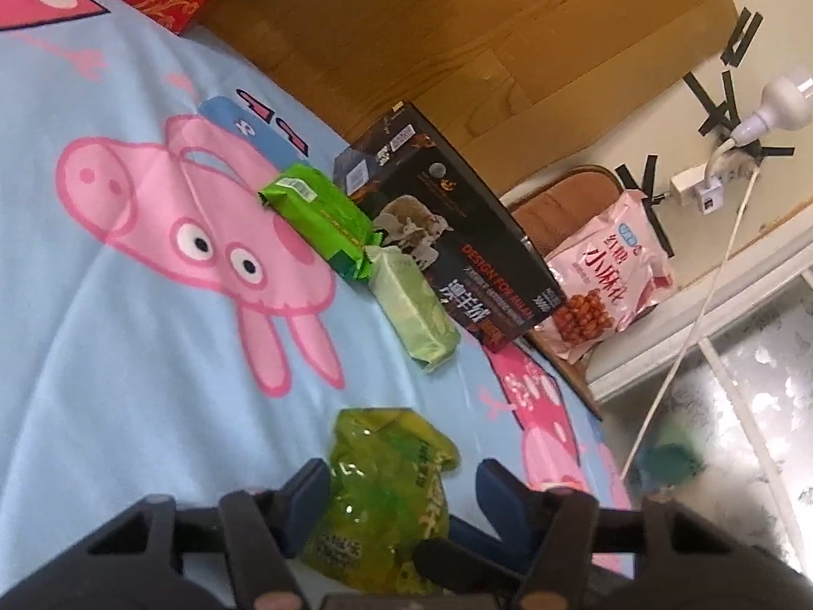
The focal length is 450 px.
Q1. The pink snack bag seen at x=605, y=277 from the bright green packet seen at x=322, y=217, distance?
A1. About 418 mm

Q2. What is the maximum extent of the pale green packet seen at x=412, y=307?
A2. About 77 mm

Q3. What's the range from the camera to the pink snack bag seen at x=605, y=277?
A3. About 521 mm

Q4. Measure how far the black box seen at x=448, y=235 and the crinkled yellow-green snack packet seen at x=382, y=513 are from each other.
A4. About 205 mm

